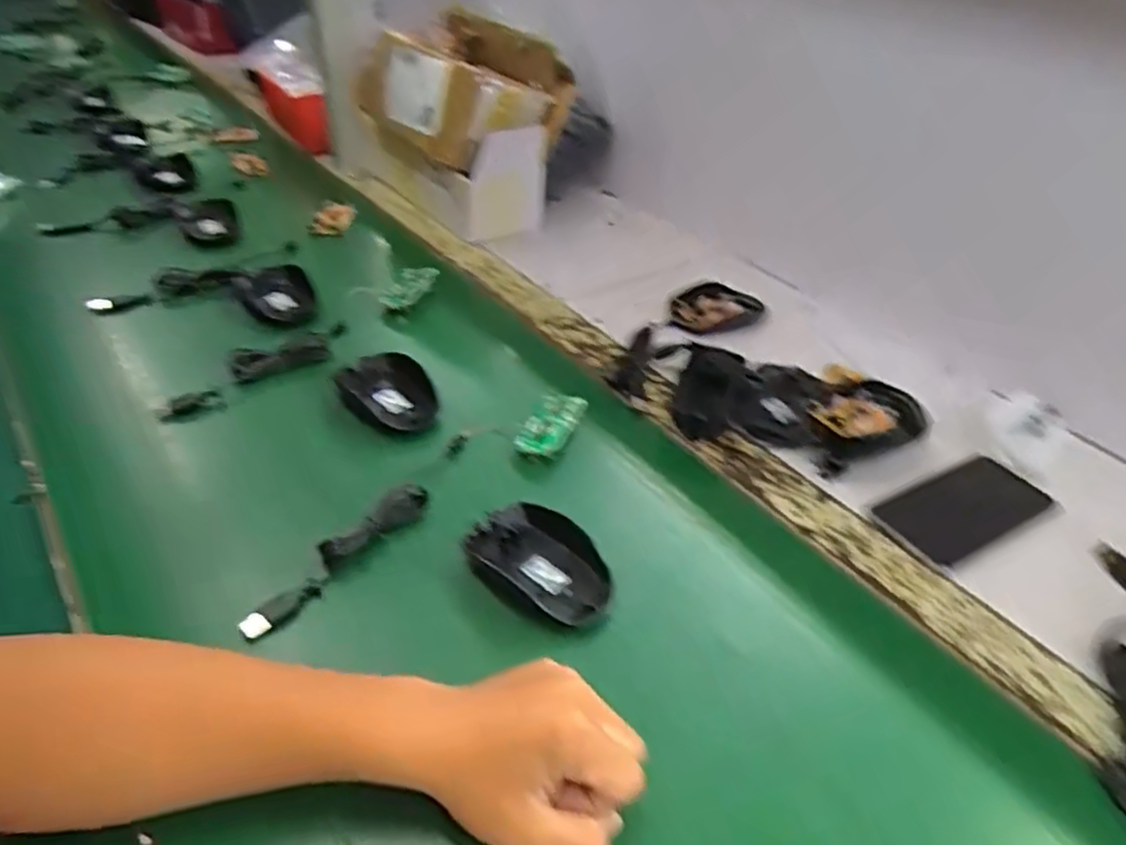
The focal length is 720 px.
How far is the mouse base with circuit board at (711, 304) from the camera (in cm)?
71.8
